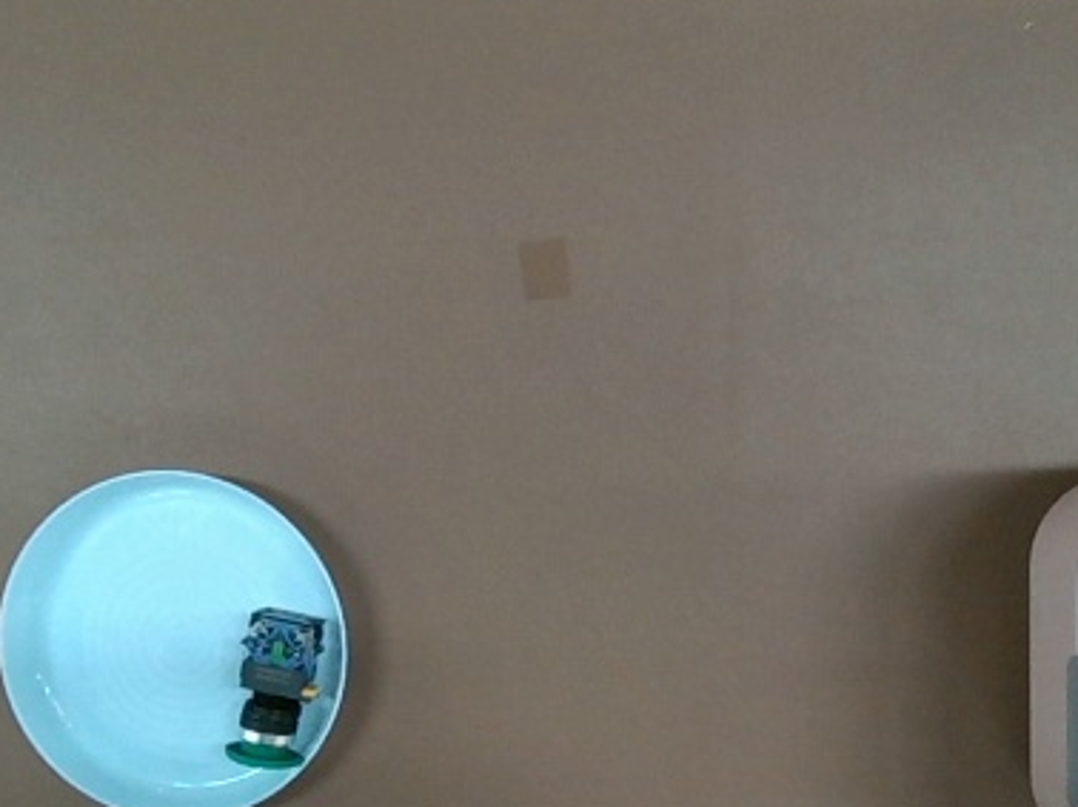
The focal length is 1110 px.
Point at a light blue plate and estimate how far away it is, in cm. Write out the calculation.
Pixel: (138, 586)
Edge pixels: (53, 766), (293, 526)
Span in the image = √((293 - 53)² + (766 - 526)²) = 339 px
Physical span ≈ 18.2 cm
Distance from the camera = focal length · physical span / span in the image = 1110 · 18.2 / 339 = 59.6 cm
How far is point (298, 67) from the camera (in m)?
0.556
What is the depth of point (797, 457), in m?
0.561
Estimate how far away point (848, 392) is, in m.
0.557
